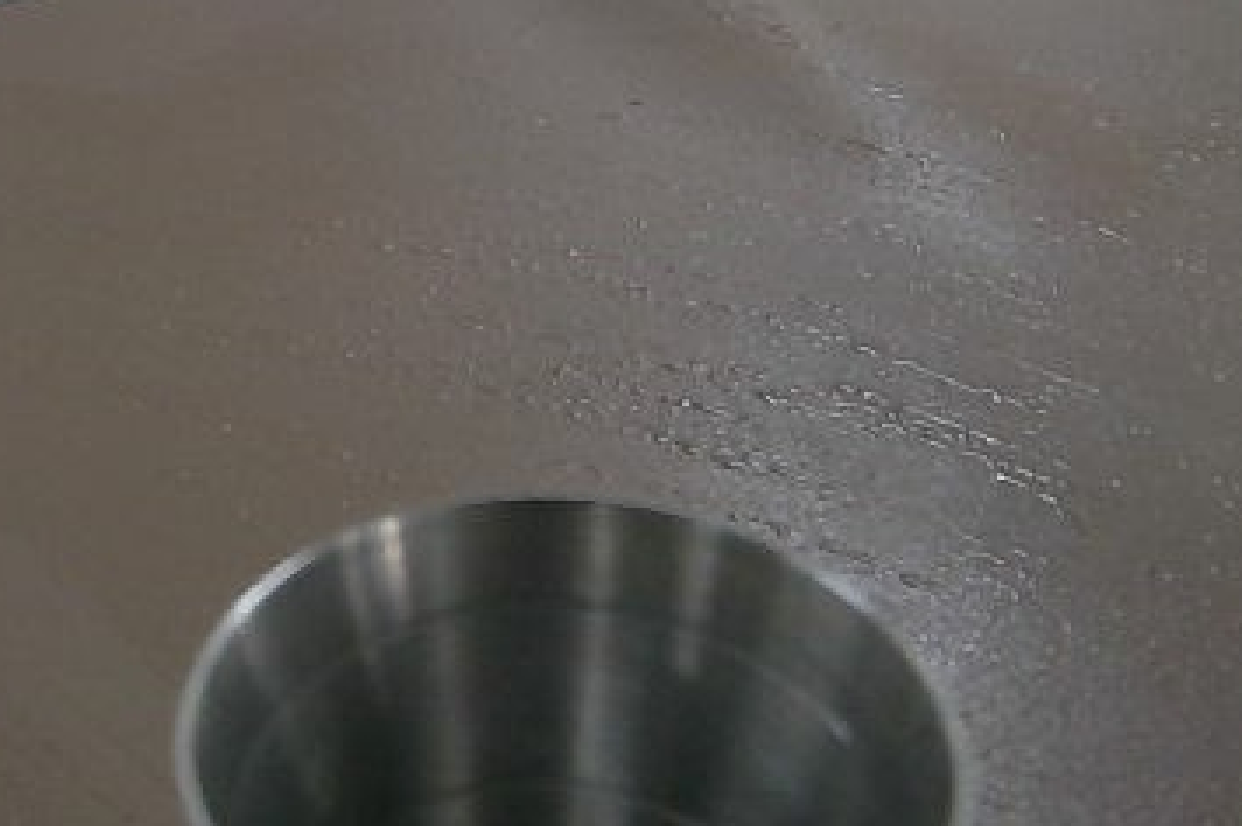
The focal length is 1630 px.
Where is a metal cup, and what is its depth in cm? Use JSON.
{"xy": [582, 806], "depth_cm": 18.3}
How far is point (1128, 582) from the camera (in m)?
0.295
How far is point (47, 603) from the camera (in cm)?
29.8
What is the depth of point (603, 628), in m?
0.177
